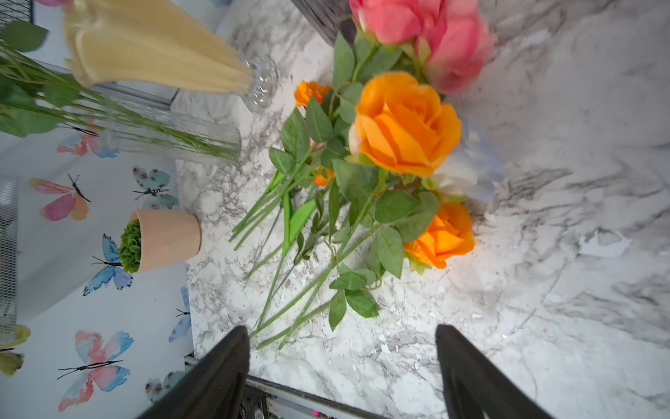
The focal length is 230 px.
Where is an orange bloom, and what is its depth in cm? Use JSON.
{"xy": [322, 181], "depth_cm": 30.0}
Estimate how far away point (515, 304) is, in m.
0.196
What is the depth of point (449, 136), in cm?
15.1
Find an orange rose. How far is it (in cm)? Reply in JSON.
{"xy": [447, 239], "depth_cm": 18.9}
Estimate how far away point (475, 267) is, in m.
0.215
